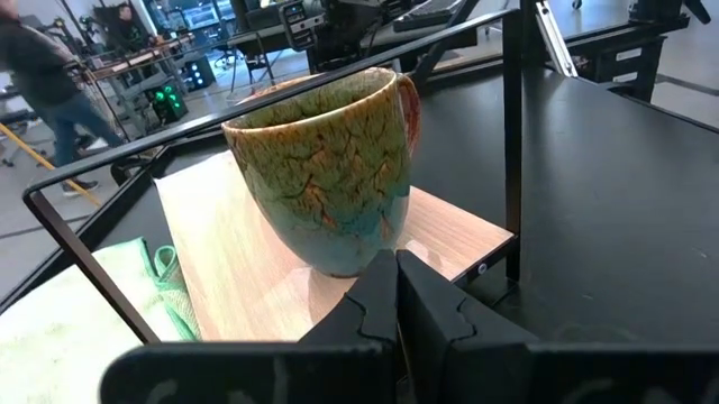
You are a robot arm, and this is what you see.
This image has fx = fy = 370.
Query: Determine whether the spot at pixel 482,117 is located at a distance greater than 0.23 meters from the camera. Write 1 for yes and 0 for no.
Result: 1
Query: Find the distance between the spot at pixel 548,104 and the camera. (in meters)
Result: 0.506 meters.
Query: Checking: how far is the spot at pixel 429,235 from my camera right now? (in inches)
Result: 10.2 inches.
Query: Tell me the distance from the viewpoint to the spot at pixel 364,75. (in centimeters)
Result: 22.9 centimeters.
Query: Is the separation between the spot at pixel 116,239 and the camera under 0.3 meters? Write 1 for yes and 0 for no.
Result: 0
